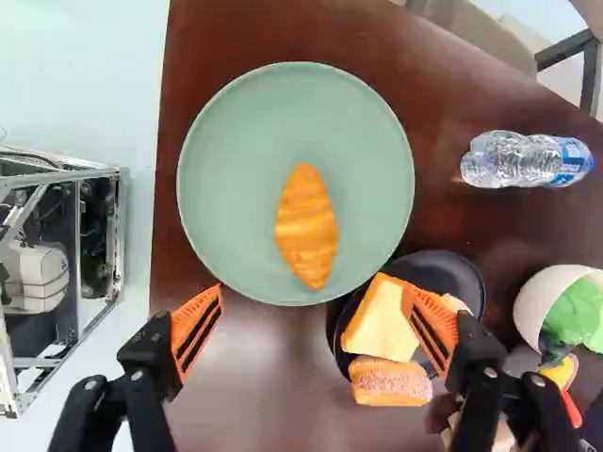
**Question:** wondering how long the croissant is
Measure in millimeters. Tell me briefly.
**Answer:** Maybe 131 mm.

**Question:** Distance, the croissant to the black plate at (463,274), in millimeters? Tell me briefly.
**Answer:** Estimated: 266 mm.

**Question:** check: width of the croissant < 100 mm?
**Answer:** Yes.

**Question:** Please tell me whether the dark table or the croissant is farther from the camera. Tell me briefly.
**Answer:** The dark table is further.

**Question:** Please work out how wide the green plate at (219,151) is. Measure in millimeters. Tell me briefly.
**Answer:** Just about 249 mm.

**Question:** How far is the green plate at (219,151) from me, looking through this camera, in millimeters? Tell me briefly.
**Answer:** It's roughly 210 mm from the lens.

